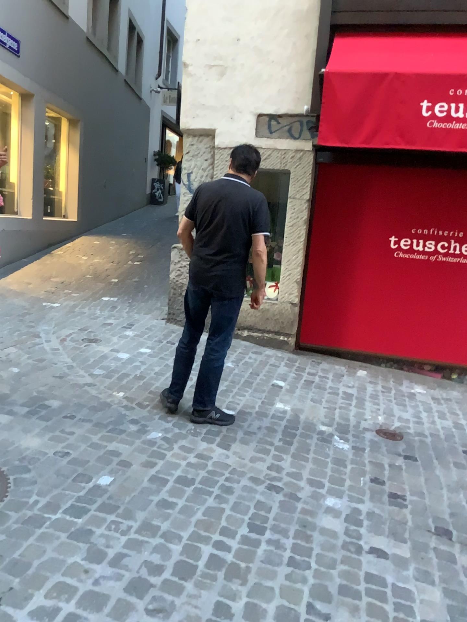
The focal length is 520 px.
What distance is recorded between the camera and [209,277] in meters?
3.07

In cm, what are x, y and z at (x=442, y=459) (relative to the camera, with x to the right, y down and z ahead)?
(129, 96, 318)

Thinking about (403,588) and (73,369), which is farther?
(73,369)

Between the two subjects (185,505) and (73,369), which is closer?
(185,505)

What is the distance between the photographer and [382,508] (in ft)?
8.34

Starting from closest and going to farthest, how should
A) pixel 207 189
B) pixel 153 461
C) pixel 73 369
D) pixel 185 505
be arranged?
pixel 185 505 < pixel 153 461 < pixel 207 189 < pixel 73 369

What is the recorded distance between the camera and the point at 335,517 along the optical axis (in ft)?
7.85

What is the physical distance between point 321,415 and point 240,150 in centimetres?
188

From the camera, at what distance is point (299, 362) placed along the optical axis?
4793 mm

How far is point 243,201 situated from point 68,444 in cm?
161

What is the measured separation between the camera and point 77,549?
188 centimetres

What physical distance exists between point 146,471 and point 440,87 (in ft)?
11.1

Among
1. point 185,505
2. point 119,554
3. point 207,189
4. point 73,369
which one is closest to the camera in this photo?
point 119,554

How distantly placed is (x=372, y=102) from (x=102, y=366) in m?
2.89

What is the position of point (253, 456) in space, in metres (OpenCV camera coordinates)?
(0.11, 0.85, 2.88)

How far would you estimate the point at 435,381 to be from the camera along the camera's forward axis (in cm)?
482

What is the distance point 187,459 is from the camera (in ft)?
8.96

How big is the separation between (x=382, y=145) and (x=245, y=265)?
1.67m

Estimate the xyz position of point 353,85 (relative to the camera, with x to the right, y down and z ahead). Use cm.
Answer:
(92, -168, 396)

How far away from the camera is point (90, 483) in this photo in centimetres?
234

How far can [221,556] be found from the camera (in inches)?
77.8

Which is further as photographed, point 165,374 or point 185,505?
point 165,374

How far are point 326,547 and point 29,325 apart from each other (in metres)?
3.52
